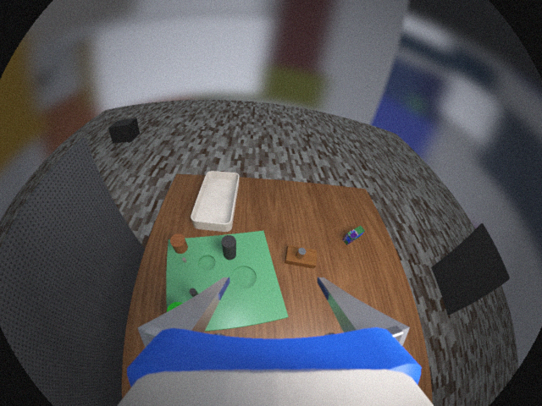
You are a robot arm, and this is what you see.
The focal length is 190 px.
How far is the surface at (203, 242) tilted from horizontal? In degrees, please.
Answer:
0
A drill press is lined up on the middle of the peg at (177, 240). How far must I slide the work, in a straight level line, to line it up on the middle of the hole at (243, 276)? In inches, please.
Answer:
5.4
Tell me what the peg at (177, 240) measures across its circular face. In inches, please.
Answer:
1.1
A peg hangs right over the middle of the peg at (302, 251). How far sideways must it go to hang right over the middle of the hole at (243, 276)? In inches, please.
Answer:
4.6
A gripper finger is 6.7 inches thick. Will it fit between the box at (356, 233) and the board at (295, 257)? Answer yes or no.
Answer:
No.
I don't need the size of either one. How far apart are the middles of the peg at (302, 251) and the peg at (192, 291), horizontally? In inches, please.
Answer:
8.0
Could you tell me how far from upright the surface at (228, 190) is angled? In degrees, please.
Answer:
90
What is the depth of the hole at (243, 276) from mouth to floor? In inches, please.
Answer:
0.2
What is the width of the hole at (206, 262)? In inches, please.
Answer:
1.3
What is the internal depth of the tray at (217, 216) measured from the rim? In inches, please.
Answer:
0.9
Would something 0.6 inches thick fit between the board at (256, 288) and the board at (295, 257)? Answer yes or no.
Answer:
Yes.
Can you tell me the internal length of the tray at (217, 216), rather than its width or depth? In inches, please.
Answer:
6.6
